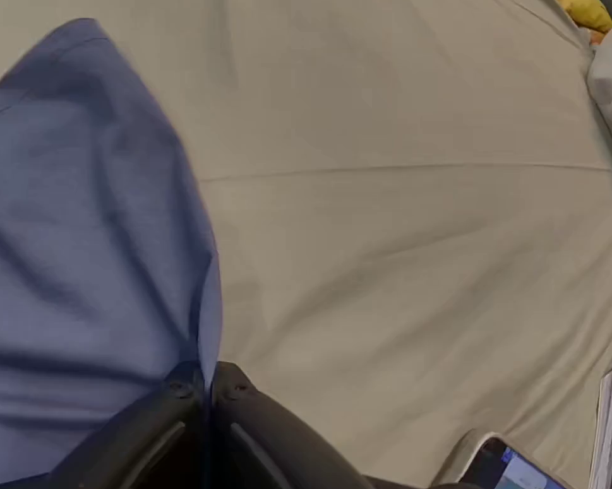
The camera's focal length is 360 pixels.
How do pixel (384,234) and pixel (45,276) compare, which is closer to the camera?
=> pixel (45,276)
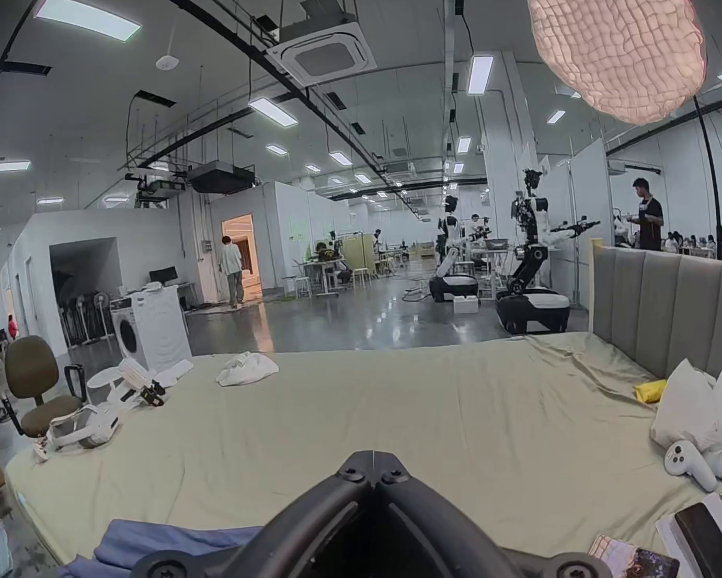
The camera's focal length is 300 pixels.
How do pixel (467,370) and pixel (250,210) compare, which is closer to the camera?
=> pixel (467,370)
